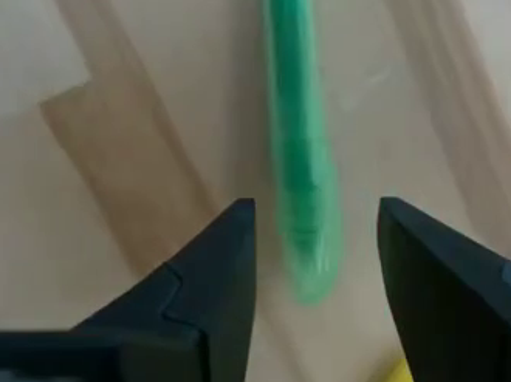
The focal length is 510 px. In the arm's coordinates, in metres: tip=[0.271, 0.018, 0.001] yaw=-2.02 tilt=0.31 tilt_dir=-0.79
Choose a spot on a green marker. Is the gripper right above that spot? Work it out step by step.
Green marker: at (310, 225)
Spot straight below the gripper: (314, 209)
Offset right in the picture ≈ -0.001 m
Offset up in the picture ≈ -0.004 m
Picture right, in the arm's axes = (cos(yaw), sin(yaw)) = (cos(-2.02), sin(-2.02)) = (-0.434, -0.901)
Picture up, in the arm's axes = (-sin(yaw), cos(yaw)) = (0.901, -0.434)
Move = offset right * picture right + offset up * picture up = -0.001 * (-0.434, -0.901) + (-0.004) * (0.901, -0.434) = (-0.003, 0.003) m
Target = tip + move = (0.271, 0.018) + (-0.003, 0.003) = (0.268, 0.021) m
Distance to move = sqrt((-0.003)^2 + 0.003^2) = 0.004 m
Lined up (within 0.02 m)? 0.004 < 0.02, so yes
